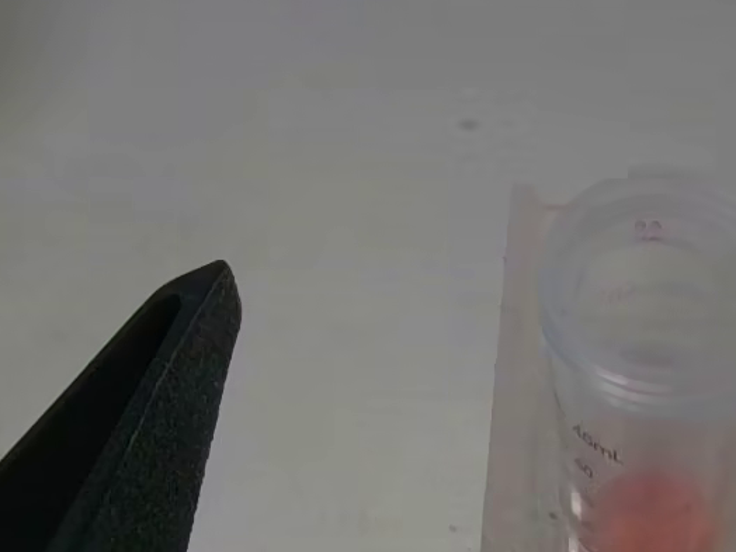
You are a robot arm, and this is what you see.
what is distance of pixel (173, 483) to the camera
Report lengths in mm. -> 99 millimetres.
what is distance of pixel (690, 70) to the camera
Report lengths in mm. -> 301 millimetres.
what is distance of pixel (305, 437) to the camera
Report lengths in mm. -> 241 millimetres.
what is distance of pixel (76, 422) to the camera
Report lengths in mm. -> 92 millimetres.
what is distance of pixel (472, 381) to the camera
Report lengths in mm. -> 242 millimetres.
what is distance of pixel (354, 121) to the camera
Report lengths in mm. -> 313 millimetres.
